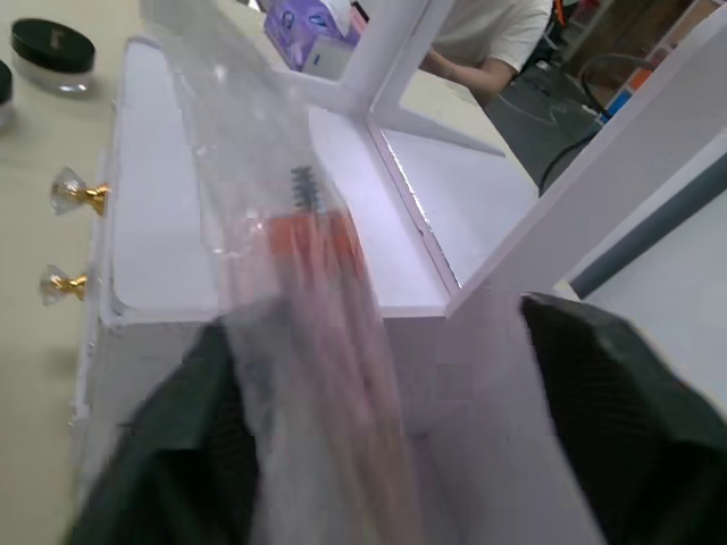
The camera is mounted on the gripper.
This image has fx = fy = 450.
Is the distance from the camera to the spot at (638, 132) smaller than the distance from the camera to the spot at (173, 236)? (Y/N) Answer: Y
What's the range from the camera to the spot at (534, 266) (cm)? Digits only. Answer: 15.1
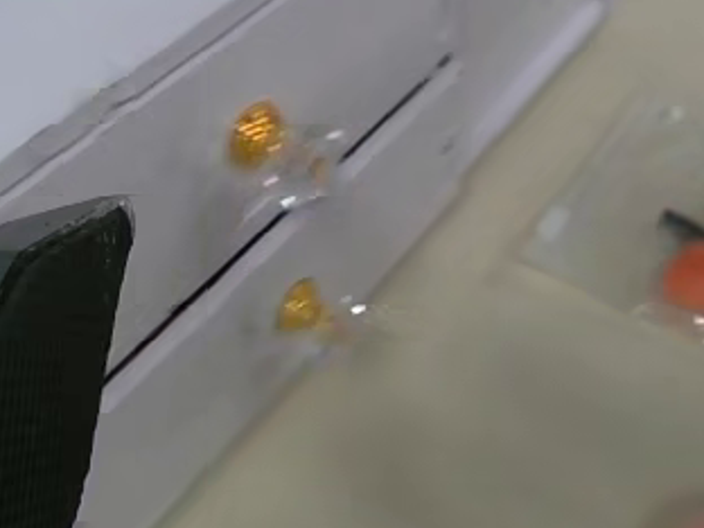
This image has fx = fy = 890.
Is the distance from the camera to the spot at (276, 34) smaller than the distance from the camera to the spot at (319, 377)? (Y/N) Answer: Y
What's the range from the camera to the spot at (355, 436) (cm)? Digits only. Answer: 23.2
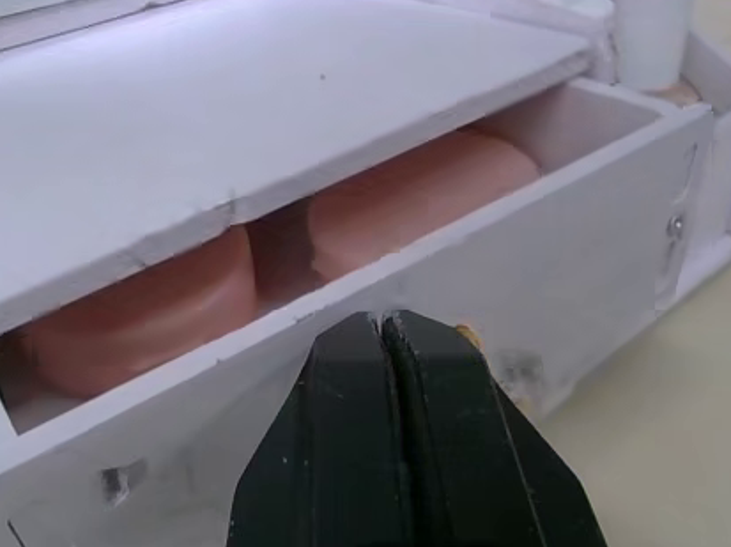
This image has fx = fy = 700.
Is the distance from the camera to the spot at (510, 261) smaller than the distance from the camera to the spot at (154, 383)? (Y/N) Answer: N
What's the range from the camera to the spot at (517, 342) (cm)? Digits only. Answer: 13.1
